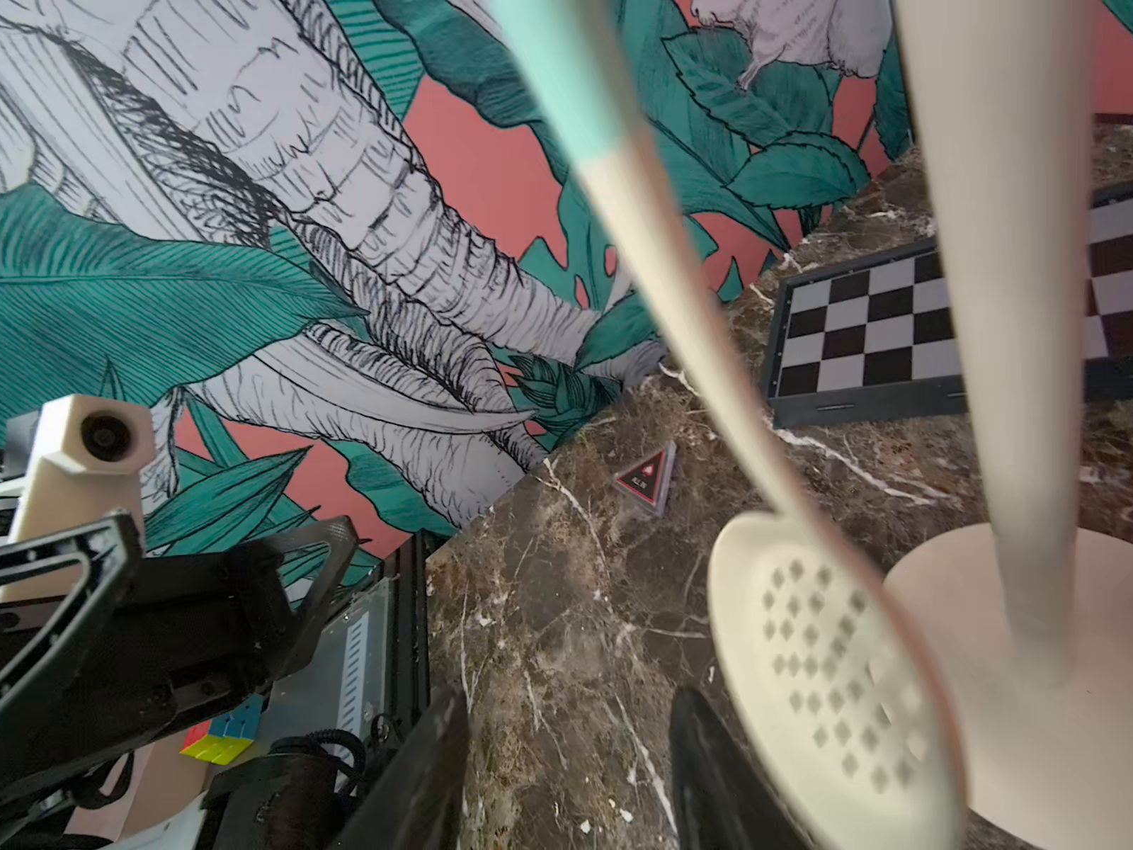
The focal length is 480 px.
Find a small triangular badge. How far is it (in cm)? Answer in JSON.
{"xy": [647, 479], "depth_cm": 43.1}
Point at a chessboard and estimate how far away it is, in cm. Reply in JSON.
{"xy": [864, 358], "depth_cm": 32.7}
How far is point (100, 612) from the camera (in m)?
0.13
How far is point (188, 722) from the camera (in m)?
0.20
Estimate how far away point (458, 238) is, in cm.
44.7
